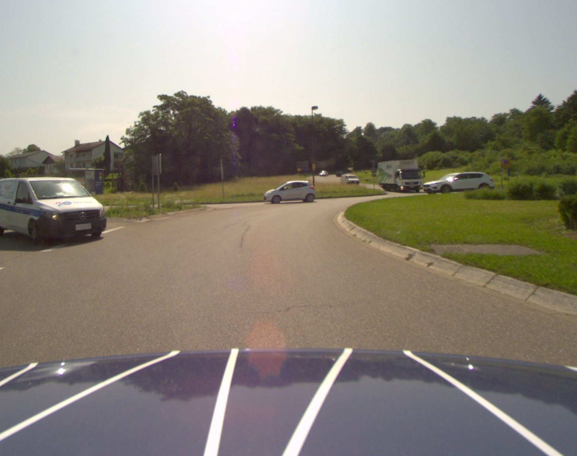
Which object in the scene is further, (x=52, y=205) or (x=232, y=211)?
(x=232, y=211)

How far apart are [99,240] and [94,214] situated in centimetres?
109

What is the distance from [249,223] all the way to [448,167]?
8131 cm

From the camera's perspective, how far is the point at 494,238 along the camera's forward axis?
26.0 ft

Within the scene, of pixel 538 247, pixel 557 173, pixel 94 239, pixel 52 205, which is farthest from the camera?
pixel 557 173

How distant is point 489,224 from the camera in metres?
9.69

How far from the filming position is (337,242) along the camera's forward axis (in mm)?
8736

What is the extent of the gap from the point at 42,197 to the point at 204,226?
533 cm

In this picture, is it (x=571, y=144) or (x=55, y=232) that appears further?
(x=571, y=144)

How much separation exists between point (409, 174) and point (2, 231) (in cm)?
3757

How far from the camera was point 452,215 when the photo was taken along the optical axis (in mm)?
12179

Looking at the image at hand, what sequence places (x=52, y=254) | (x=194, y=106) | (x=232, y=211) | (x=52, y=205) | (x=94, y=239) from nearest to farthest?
1. (x=52, y=254)
2. (x=52, y=205)
3. (x=94, y=239)
4. (x=232, y=211)
5. (x=194, y=106)

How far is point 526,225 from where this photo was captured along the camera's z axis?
9.77 meters

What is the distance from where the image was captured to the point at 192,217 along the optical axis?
1558cm

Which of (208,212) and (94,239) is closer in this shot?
(94,239)

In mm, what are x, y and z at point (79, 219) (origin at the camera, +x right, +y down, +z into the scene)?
(-5644, -179, 8325)

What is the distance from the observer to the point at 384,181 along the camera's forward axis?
141 feet

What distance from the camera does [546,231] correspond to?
885cm

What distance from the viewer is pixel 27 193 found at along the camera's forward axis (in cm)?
830

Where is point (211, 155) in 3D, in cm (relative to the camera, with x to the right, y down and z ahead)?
(-1620, -1497, 6653)

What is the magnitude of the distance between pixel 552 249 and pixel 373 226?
389 cm

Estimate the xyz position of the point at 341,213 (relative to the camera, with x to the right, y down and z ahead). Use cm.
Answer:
(219, -69, 1534)

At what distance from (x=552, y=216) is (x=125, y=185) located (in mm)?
53576
